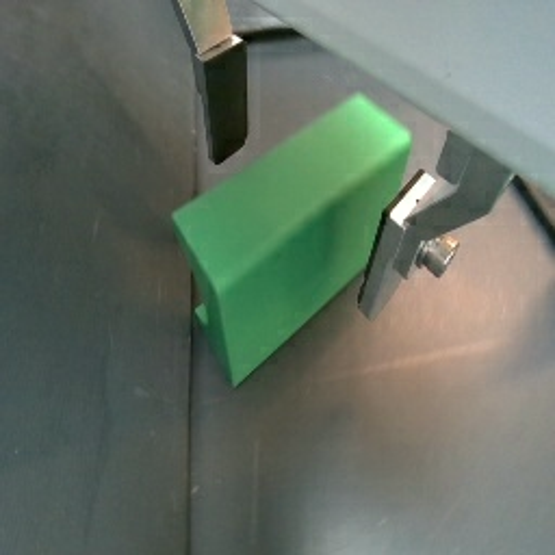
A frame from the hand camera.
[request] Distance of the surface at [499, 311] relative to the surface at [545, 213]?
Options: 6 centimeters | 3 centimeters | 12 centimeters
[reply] 6 centimeters
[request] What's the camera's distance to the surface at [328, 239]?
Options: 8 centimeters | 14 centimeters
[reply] 14 centimeters
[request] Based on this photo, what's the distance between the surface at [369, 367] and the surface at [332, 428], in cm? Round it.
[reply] 3 centimeters
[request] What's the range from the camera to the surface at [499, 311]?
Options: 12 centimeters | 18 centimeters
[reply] 18 centimeters
